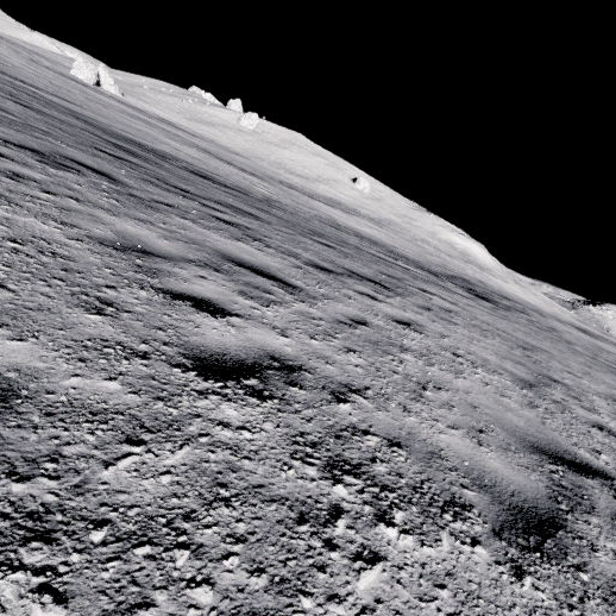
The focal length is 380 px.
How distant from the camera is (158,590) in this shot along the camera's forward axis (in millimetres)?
1146

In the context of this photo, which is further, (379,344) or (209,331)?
(379,344)

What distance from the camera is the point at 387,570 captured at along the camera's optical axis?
154 cm

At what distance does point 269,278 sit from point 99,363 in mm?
3208

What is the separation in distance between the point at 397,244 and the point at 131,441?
33460 millimetres

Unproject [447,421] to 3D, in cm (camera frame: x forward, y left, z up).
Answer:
(322, -123, -100)

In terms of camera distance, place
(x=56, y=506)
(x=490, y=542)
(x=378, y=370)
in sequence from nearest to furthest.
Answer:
(x=56, y=506)
(x=490, y=542)
(x=378, y=370)

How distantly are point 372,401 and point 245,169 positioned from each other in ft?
113

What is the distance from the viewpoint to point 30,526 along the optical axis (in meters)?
1.19

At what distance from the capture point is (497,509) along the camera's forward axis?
228cm

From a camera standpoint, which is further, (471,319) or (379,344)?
(471,319)

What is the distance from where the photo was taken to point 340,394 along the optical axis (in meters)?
2.88

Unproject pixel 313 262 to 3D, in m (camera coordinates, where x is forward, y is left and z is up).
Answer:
(7.79, -0.13, 0.91)

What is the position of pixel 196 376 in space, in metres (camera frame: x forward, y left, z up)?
(2.32, 0.67, -0.42)

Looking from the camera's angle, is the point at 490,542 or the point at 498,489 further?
the point at 498,489

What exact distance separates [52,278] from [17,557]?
2.09 metres

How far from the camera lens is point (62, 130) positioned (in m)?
9.93

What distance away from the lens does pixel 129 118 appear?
2932cm

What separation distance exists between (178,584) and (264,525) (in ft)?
1.33

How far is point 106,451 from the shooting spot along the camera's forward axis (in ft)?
5.11

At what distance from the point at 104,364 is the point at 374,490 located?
160 cm

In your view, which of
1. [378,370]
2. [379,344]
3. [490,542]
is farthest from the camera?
[379,344]

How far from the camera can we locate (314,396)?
2676mm
